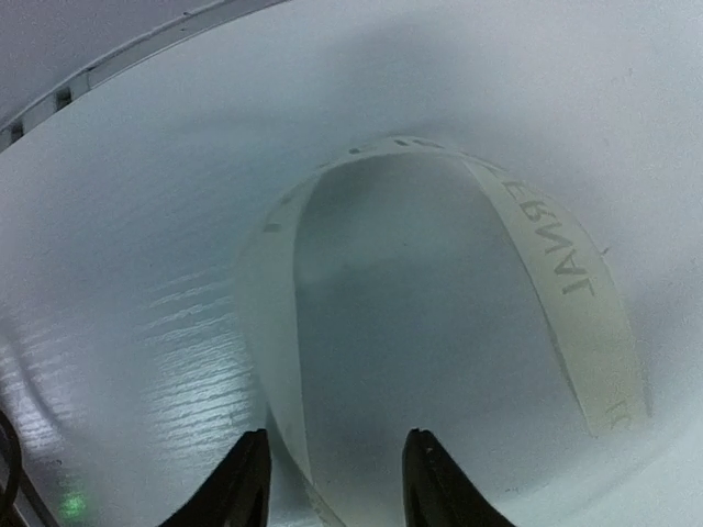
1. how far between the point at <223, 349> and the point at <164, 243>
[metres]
Around 0.035 metres.
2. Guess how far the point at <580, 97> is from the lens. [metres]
Around 0.102 metres.
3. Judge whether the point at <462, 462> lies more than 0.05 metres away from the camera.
Yep.
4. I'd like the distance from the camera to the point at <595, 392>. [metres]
Around 0.104 metres.
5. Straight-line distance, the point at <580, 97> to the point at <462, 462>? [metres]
Around 0.128 metres.
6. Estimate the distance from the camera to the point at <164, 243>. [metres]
Around 0.099 metres.
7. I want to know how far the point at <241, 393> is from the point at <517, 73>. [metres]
Around 0.131 metres.
